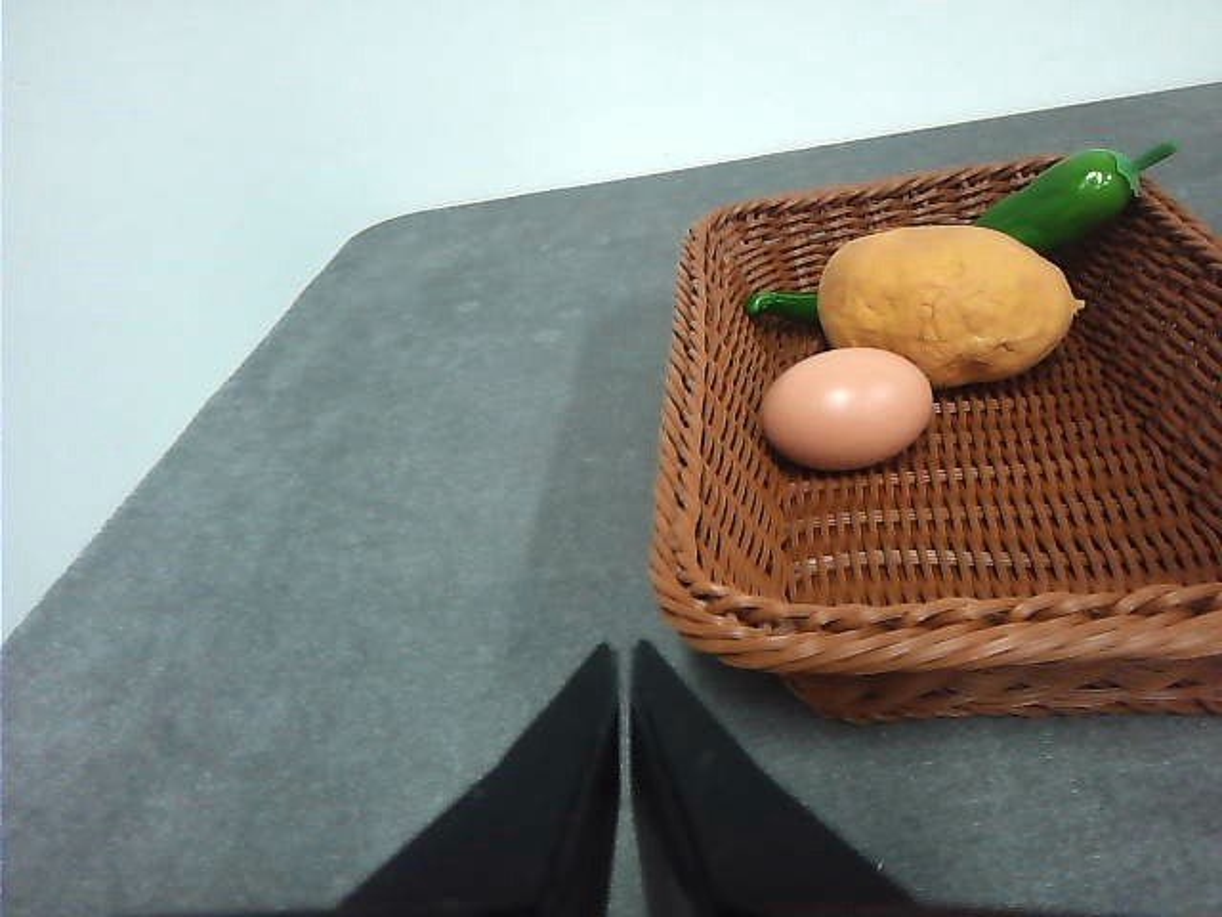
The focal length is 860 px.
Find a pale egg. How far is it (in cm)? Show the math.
Location: (844, 405)
Opposite edges: (760, 409), (932, 409)
Apparent size = 932 - 760 = 172 px
Physical size: about 5.9 cm
Distance = focal length * physical size / apparent size = 860 * 5.9 / 172 = 29.5 cm
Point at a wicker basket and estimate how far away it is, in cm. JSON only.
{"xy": [898, 612], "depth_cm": 19.1}
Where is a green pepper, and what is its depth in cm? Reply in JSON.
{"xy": [1060, 197], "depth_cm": 35.3}
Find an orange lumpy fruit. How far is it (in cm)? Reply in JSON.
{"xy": [949, 304], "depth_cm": 31.4}
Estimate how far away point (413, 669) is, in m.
0.29
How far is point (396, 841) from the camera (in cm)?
23.7
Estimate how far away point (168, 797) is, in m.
0.26
